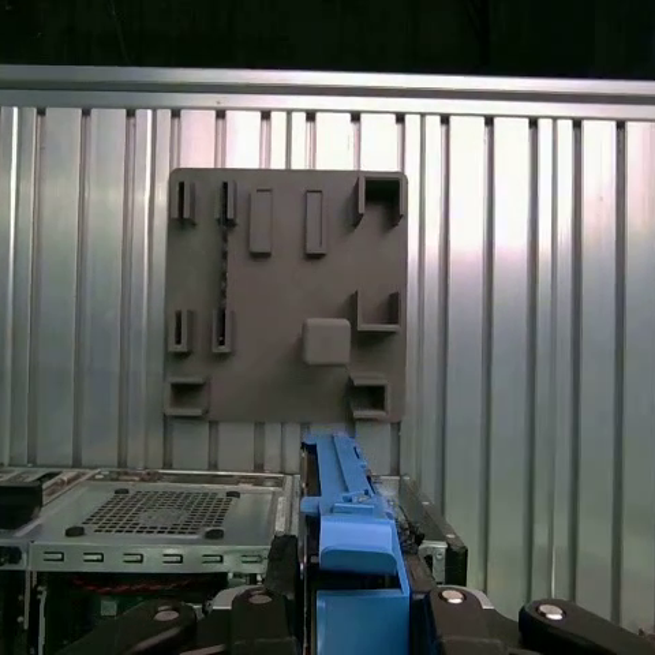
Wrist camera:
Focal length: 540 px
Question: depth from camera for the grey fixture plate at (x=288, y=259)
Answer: 0.460 metres

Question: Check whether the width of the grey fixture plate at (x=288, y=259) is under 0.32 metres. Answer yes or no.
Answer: Yes

